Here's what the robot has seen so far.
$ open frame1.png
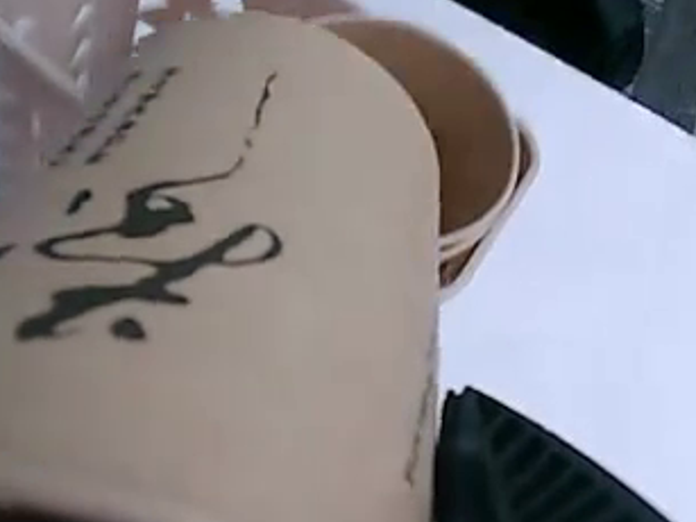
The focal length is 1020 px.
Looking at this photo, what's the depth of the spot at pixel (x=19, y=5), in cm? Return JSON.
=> {"answer_cm": 29.3}
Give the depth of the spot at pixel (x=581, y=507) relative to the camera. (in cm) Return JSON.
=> {"answer_cm": 10.4}
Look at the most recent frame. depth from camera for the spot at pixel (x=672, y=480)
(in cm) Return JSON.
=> {"answer_cm": 42.6}
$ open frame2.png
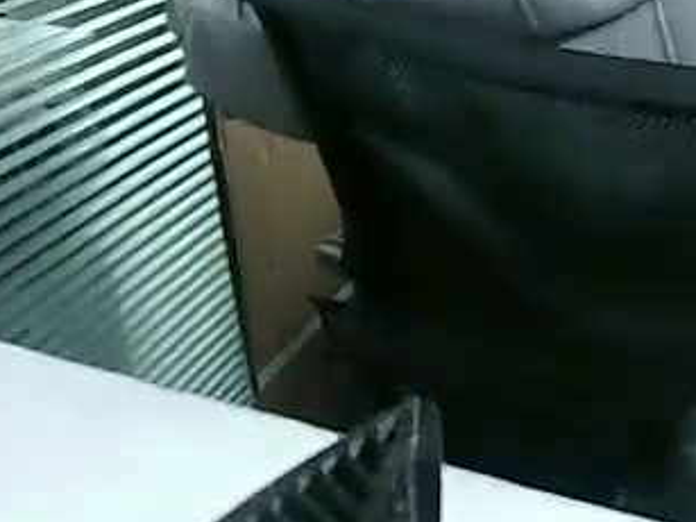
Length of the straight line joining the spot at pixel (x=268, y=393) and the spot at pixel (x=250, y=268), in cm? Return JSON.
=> {"answer_cm": 19.1}
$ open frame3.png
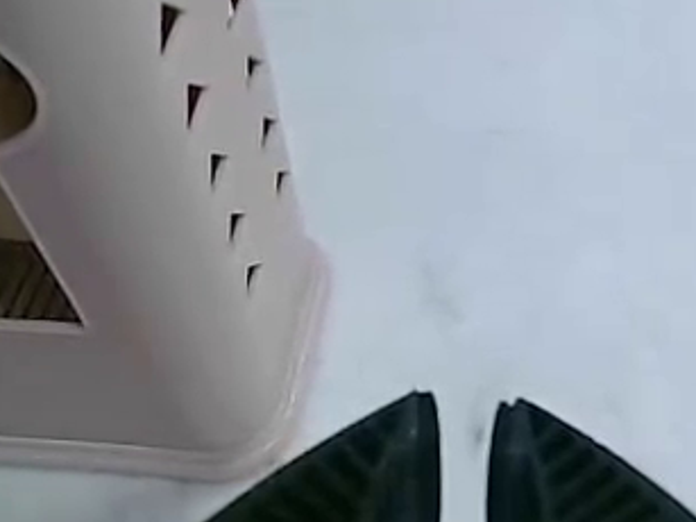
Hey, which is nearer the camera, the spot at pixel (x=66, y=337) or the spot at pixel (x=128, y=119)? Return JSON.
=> {"answer": "spot at pixel (x=128, y=119)"}
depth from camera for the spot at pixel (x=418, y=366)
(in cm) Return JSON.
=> {"answer_cm": 25.1}
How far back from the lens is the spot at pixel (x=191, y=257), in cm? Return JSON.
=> {"answer_cm": 18.6}
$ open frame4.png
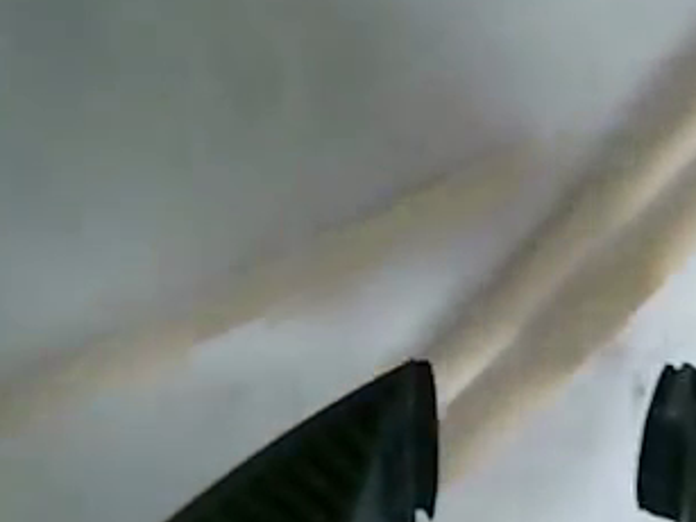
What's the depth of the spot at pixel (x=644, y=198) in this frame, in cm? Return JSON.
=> {"answer_cm": 11.8}
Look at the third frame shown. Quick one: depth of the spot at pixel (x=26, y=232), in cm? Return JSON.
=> {"answer_cm": 18.5}
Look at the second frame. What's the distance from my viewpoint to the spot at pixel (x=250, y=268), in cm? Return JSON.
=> {"answer_cm": 132.5}
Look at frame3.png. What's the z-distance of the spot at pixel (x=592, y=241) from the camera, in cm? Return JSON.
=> {"answer_cm": 26.9}
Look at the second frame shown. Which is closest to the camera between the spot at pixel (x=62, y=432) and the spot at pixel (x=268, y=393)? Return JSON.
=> {"answer": "spot at pixel (x=62, y=432)"}
